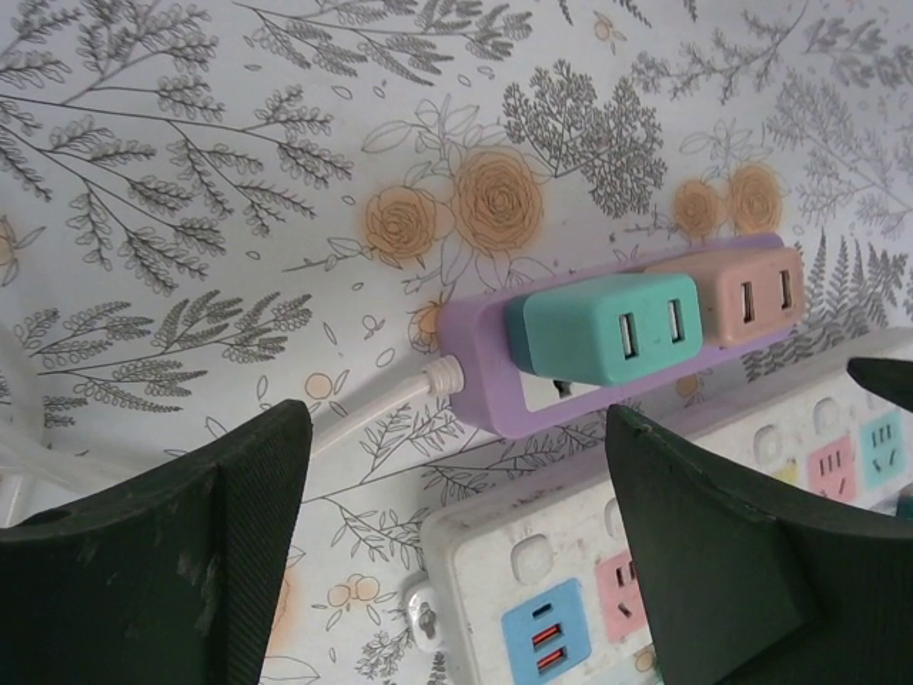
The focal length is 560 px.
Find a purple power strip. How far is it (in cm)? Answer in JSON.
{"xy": [490, 406], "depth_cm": 18.8}
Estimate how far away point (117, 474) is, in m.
0.170
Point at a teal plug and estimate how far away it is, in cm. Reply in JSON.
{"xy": [616, 328], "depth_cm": 14.9}
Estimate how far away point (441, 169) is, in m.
0.209
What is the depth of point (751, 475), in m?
0.094
